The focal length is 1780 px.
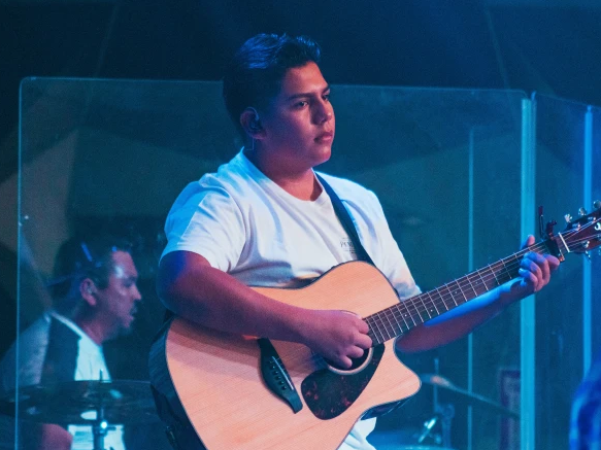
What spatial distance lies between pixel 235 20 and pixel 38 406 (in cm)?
221

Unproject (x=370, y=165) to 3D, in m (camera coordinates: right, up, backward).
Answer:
(0.32, 0.28, -8.26)

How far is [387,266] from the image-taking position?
5279 mm

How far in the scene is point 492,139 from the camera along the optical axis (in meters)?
8.11

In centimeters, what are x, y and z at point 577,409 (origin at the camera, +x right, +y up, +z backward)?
(40, -27, -258)

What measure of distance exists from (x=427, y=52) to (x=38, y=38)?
6.12ft

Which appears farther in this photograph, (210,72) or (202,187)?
(210,72)

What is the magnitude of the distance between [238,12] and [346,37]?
0.55 metres

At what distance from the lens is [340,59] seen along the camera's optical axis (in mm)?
8482

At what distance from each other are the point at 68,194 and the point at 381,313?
9.40 ft

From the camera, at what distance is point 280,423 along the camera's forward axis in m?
4.49

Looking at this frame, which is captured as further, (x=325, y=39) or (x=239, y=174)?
(x=325, y=39)

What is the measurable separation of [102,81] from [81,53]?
74 centimetres

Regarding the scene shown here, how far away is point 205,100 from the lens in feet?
25.0

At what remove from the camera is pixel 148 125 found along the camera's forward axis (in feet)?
24.8

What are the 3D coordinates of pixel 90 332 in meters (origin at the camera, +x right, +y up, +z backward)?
(-0.89, -0.45, -7.52)

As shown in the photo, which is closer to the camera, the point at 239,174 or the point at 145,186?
the point at 239,174

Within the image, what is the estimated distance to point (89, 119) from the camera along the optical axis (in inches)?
295

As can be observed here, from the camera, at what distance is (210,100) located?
7618 mm

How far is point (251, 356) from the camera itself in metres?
4.61

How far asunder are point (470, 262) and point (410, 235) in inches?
12.5
